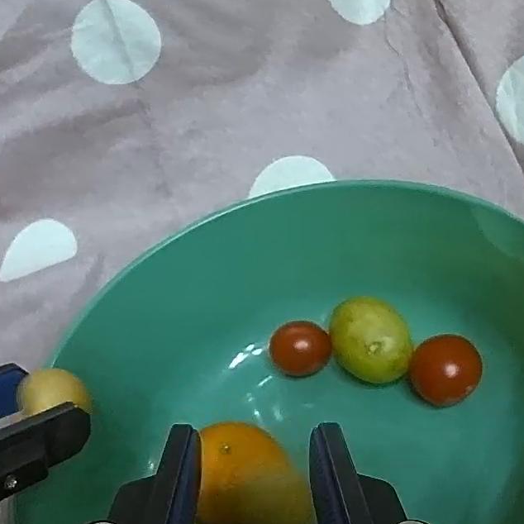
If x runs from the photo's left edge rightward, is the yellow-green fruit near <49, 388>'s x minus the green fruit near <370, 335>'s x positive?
no
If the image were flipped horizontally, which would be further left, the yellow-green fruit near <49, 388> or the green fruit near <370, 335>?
the green fruit
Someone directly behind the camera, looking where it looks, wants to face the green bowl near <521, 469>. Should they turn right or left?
right
